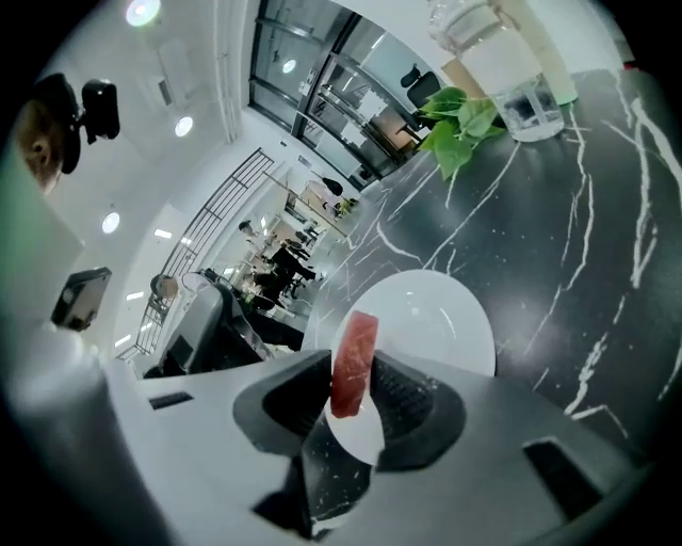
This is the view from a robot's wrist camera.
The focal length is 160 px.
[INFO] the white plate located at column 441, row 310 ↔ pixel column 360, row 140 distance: 4.22 m.
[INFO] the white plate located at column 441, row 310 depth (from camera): 0.11 m.
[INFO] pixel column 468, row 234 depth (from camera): 0.13 m.
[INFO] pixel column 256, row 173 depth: 3.97 m.
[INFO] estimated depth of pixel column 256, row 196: 4.02 m.
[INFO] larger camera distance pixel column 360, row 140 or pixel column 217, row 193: Pixel column 217, row 193.
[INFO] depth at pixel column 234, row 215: 3.84 m.
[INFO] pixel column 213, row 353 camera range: 0.12 m.
